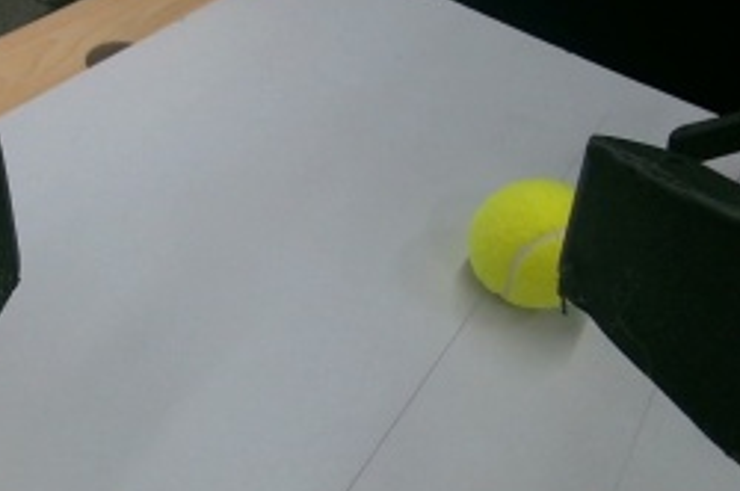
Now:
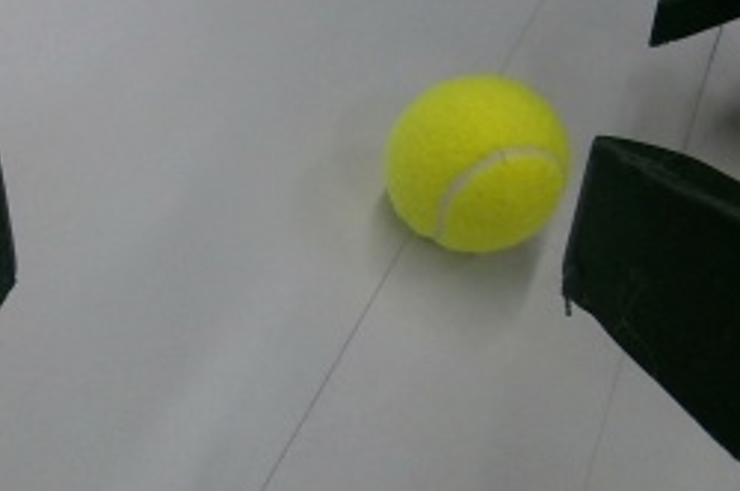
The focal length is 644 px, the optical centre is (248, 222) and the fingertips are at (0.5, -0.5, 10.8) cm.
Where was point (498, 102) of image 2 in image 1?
[556, 196]
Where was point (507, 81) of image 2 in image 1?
[565, 184]
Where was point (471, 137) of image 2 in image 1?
[534, 219]
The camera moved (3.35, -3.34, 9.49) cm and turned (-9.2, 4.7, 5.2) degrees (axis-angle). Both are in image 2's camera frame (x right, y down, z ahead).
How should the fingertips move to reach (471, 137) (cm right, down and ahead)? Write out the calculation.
In image 1: (534, 219)
Lens distortion: small
Corrected for the turn = (534, 219) rotated by (9.2, -4.7, -5.2) degrees = (471, 93)
Disparity in y = 93 - 137 = -44 px
Pixels from centre = 93 - 222 = -129 px
Depth = (focal length * move down - pixels from centre * move ahead) / disparity = (644 * (-3.34) - (-129) * 9.49) / (-44) = (-2150.96 - (-1224.21)) / (-44) = -926.75 / (-44) = 21.1 cm
Right of the camera = (x - centre x) * depth / focal length = (471 - 248) * 21.1 / 644 = 7.3 cm
Down from the camera = (y - centre y) * depth / focal length = (137 - 222) * 21.1 / 644 = -2.8 cm
Offset = (right, down, depth) - fingertips = (7.3, -2.8, 21.1) - (0.5, -0.5, 10.8) = (6.8, -2.3, 10.3) cm
Is that point where the fingertips would close? no
